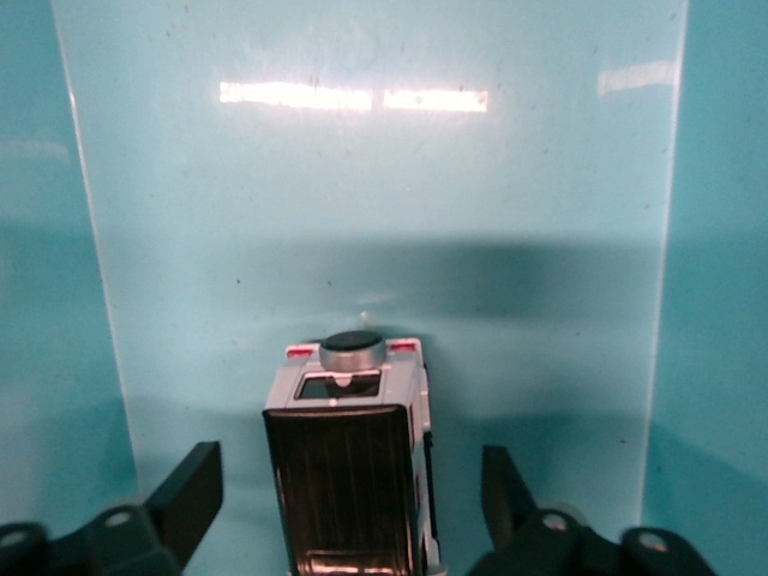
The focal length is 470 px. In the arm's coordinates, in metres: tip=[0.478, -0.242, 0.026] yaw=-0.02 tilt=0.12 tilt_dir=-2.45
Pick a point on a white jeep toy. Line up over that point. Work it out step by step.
White jeep toy: pixel (354, 474)
Spot straight below the gripper: (356, 458)
Gap right in the picture: about 0.004 m
Gap up in the picture: about 0.011 m (measured parallel to the ground, though from here the point appears below the landing spot)
Picture right, in the arm's axes = (cos(yaw), sin(yaw)) = (cos(-0.02), sin(-0.02)) = (1.000, -0.020)
Picture up, in the arm's axes = (-sin(yaw), cos(yaw)) = (0.020, 1.000)
Move = gap right * picture right + gap up * picture up = 0.004 * (1.000, -0.020) + 0.011 * (0.020, 1.000) = (0.004, 0.011) m
Target = tip + move = (0.478, -0.242) + (0.004, 0.011) = (0.482, -0.231) m
Length of the move = sqrt(0.004^2 + 0.011^2) = 0.012 m
Lined up before the move (within 0.02 m)? 0.012 < 0.02, so yes
